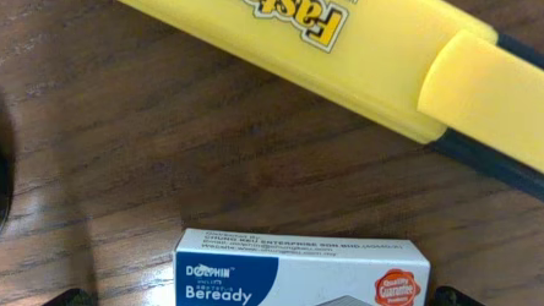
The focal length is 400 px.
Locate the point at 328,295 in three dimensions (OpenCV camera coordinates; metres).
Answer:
(0.011, 0.029, 0.079)

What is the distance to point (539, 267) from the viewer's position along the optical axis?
9.6cm

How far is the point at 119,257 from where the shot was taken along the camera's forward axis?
0.309 ft

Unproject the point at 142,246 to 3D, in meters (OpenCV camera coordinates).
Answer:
(-0.031, 0.023, 0.094)

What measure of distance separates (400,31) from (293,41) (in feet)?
0.062

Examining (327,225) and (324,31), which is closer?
(324,31)

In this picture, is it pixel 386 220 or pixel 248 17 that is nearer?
pixel 248 17

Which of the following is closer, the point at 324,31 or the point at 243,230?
the point at 324,31

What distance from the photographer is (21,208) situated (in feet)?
0.300

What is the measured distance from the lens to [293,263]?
7.8 cm

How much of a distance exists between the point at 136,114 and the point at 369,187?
0.055 meters

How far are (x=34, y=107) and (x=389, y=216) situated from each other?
0.084m

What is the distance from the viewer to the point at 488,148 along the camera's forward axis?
76mm

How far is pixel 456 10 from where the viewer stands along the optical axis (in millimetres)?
74

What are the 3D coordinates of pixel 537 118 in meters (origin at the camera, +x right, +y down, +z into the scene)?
(0.047, -0.006, 0.072)

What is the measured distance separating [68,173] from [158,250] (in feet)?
0.091

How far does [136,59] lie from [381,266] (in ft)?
0.219

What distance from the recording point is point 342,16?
0.072 m

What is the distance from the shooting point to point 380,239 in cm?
9.4

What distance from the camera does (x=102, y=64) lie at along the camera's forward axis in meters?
0.086

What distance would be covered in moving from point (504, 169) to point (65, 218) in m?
0.096
